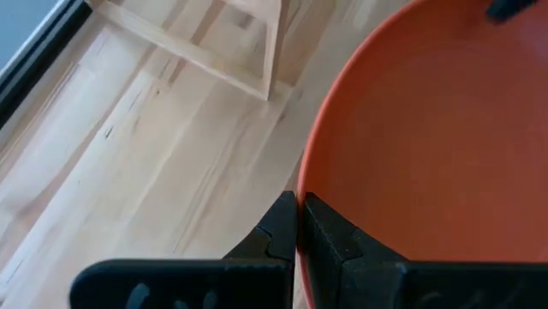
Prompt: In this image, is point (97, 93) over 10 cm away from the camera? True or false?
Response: True.

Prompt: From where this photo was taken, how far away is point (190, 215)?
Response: About 31.0 cm.

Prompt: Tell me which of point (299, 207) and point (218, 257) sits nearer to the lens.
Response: Going with point (299, 207).

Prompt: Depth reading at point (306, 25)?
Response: 37.3 cm.

